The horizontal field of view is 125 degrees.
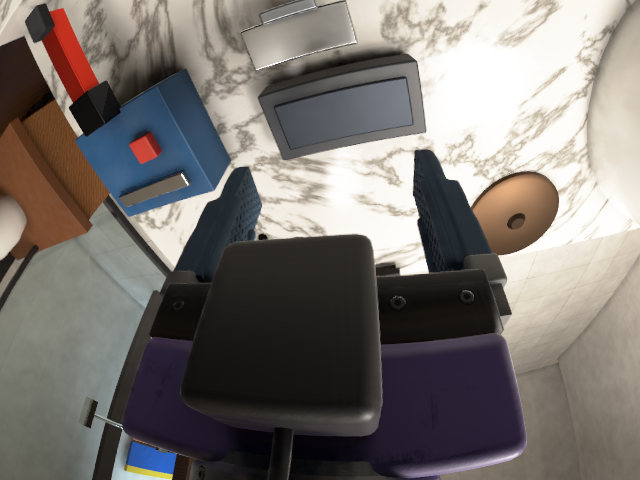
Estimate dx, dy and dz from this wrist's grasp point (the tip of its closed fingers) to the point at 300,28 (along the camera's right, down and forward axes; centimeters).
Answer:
(-2.1, -11.5, 1.3)

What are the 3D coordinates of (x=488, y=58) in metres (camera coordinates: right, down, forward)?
(0.162, -0.175, 0.211)

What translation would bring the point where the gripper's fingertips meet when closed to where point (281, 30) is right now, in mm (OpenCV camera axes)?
(-34, -115, 15)

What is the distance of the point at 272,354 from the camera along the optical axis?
0.04 metres

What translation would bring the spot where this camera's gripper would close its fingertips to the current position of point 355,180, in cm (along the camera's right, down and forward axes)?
(3.4, -3.5, 17.6)

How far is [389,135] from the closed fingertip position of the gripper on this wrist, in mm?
127

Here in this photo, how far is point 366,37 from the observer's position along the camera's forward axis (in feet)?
0.71

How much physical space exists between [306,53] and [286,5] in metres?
0.04

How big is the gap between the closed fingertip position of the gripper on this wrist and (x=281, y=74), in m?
0.16

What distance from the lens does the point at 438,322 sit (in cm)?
6.2

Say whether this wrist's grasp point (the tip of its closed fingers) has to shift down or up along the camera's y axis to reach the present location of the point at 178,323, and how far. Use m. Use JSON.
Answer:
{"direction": "down", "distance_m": 0.057}

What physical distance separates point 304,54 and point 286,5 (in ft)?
0.13

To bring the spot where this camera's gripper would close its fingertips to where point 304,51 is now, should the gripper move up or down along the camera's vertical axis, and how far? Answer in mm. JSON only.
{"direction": "up", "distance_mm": 102}

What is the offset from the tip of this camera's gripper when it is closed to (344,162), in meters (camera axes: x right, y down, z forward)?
(0.020, -0.052, 0.160)

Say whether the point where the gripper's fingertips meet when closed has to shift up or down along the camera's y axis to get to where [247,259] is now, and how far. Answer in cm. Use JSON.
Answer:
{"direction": "down", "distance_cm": 3.7}

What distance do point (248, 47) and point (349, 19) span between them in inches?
2.97

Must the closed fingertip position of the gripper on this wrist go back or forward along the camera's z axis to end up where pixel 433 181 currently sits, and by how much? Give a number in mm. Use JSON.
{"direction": "back", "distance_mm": 38}

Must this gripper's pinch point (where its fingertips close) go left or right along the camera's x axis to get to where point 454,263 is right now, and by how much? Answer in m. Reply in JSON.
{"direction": "right", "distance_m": 0.036}

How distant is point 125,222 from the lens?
1.48m

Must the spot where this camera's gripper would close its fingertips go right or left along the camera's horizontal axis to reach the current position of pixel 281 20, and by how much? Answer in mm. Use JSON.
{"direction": "left", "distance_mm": 34}
